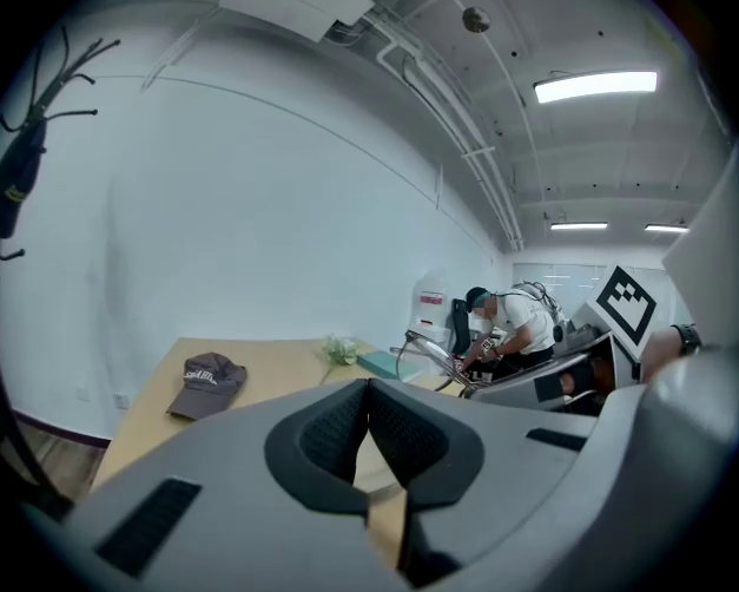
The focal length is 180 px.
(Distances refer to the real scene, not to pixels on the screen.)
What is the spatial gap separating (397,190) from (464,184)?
1.989m

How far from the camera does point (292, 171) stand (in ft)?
3.167

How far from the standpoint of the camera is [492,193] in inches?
94.08

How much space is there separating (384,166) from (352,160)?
0.372 meters

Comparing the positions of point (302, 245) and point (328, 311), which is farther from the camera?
point (328, 311)

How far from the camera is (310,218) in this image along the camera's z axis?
1.079 m

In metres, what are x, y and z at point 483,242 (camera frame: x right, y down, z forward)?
(2.398, -1.121, 3.289)

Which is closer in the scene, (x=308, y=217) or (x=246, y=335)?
(x=246, y=335)

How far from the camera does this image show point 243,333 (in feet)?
2.844

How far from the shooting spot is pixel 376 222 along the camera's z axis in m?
1.438

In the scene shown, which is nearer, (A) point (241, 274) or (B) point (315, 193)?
(A) point (241, 274)

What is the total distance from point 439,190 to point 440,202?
0.533 ft

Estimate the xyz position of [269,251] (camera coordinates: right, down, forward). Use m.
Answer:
(-0.580, -0.255, 0.938)

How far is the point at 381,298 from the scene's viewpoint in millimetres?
1532

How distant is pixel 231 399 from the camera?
0.362m

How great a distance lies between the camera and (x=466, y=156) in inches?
70.26

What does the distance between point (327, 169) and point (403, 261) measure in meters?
1.037

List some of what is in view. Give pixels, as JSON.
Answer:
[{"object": "glasses", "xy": [423, 346]}]
